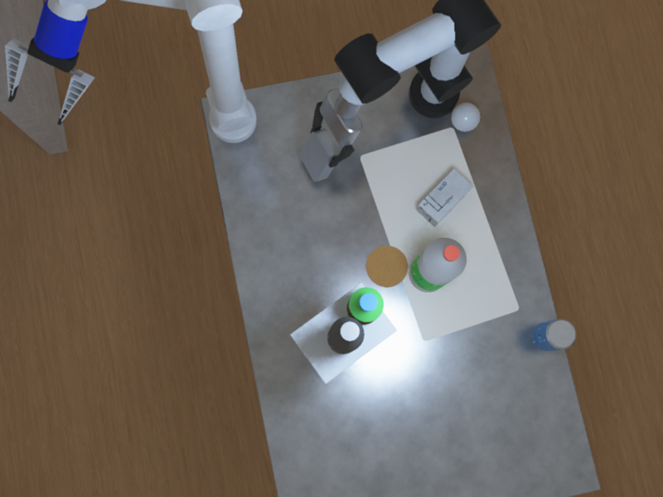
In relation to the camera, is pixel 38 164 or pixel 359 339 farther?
pixel 38 164

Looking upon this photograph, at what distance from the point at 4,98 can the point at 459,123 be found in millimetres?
1293

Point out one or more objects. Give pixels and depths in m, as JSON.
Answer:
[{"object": "ball", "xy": [465, 117], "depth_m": 1.856}, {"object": "tray", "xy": [319, 154], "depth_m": 1.787}]

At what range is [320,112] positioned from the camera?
5.713 feet

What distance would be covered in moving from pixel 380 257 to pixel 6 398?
1.534 meters

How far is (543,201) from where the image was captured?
2.857 meters

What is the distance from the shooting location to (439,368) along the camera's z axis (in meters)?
1.828

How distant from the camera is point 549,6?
2.975 m

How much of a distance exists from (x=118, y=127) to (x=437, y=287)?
61.24 inches

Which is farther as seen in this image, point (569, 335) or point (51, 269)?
point (51, 269)

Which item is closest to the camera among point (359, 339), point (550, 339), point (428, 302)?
point (359, 339)

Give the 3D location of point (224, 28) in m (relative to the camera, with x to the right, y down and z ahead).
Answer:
(-0.179, -0.368, 1.349)

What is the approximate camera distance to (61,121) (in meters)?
1.505

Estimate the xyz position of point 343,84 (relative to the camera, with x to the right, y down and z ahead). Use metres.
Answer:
(0.023, -0.320, 1.570)

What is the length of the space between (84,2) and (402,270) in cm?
89.6

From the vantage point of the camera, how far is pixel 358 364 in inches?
71.77

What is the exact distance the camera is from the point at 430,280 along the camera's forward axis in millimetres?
1674

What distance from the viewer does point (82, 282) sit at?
9.050ft
